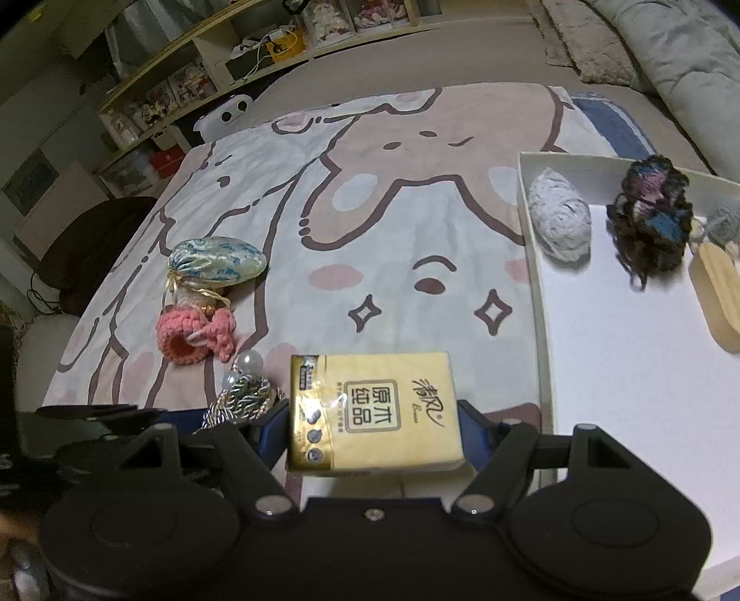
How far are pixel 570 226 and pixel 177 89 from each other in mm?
1536

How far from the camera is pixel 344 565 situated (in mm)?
42

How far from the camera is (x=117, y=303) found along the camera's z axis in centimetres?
37.0

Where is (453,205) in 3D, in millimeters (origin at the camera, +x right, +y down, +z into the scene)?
(71, -109, 306)

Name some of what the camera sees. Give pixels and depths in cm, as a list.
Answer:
- white tray (537,287): 19.7 cm
- pale yarn ball (560,222): 20.6 cm
- dark multicoloured yarn ball (650,220): 17.8 cm
- pink crochet toy (194,335): 25.6 cm
- yellow tissue pack (375,412): 12.5 cm
- blue floral pouch (215,259): 27.4 cm

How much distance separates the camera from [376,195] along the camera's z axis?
0.342 metres

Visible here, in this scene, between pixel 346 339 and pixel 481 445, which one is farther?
pixel 346 339

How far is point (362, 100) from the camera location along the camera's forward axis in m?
0.484

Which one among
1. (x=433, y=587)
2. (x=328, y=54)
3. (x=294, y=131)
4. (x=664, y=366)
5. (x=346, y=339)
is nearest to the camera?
(x=433, y=587)

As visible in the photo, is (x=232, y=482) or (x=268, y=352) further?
(x=268, y=352)

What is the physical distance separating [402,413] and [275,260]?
24.9 centimetres

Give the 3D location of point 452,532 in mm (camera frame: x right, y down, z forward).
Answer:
(13, 36, 50)

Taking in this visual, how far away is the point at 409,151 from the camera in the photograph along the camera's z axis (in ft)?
1.224

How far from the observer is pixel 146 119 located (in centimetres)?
109.2

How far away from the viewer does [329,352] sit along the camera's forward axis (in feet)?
0.838

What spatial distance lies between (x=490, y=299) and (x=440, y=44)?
0.764 meters

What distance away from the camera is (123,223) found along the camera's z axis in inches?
35.25

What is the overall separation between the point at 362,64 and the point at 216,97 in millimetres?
645
